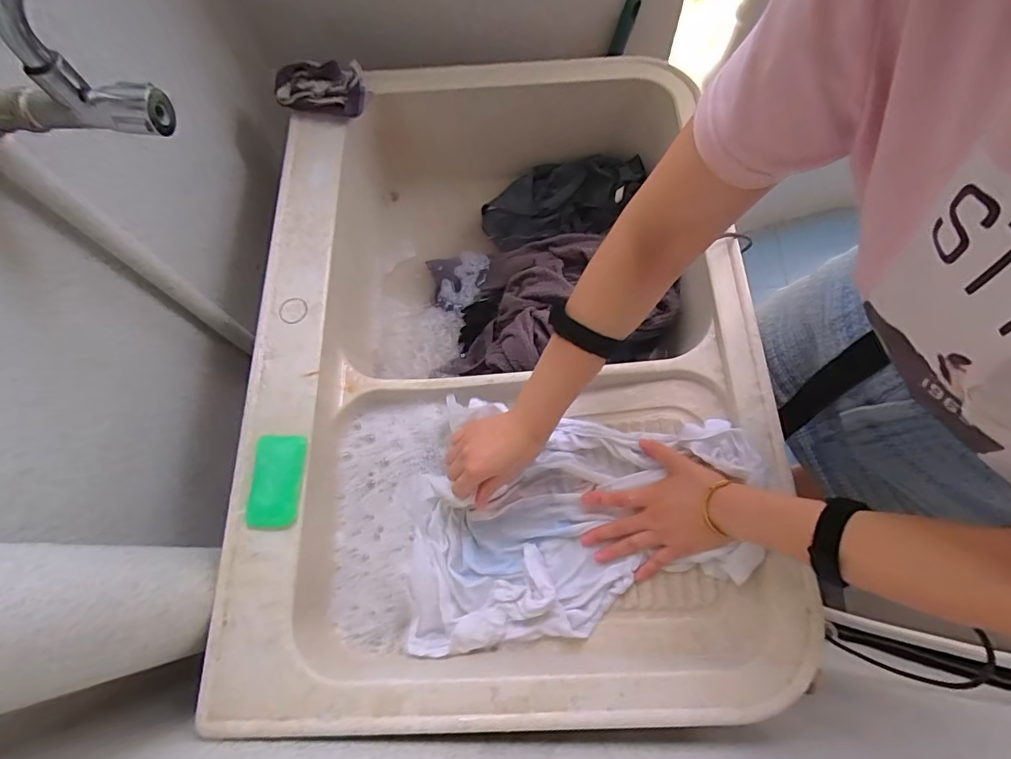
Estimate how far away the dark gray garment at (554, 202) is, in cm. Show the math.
Endpoints: (481, 210), (646, 178)
Actual size ≈ 28.5 cm
Size in pixels = √((646 - 481)² + (210 - 178)²) = 168 px
Focal length ≈ 480 px
Distance from the camera = focal length × actual size / size in pixels = 480 × 28.5 / 168 = 81.4 cm
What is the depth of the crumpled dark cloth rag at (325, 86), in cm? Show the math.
Endpoints: (274, 90), (366, 90)
Actual size ≈ 13.1 cm
Size in pixels = 366 - 274 = 92 px
Distance from the camera = focal length × actual size / size in pixels = 480 × 13.1 / 92 = 68.3 cm
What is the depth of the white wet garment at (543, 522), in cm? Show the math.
Endpoints: (408, 598), (764, 550)
Actual size ≈ 40.6 cm
Size in pixels = √((764 - 408)² + (598 - 550)²) = 359 px
Distance from the camera = focal length × actual size / size in pixels = 480 × 40.6 / 359 = 54.3 cm
